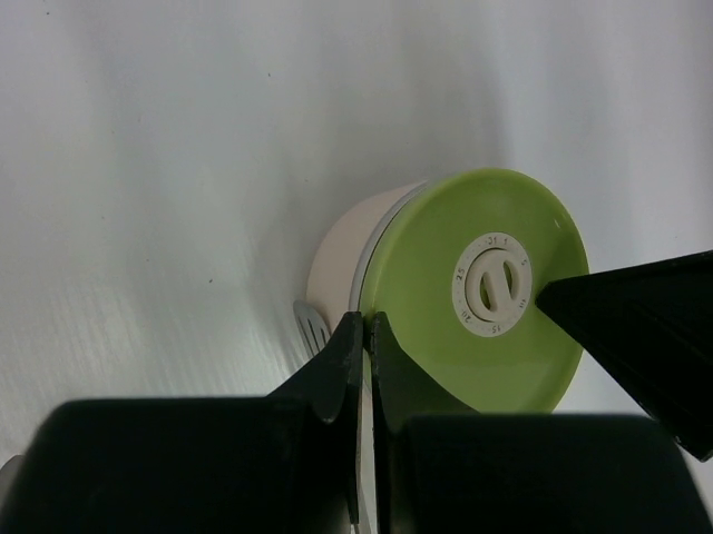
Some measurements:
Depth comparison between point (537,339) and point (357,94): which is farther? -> Point (357,94)
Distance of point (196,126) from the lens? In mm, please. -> ~184 mm
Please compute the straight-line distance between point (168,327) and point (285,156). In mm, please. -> ~92 mm
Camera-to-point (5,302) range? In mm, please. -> ~158 mm
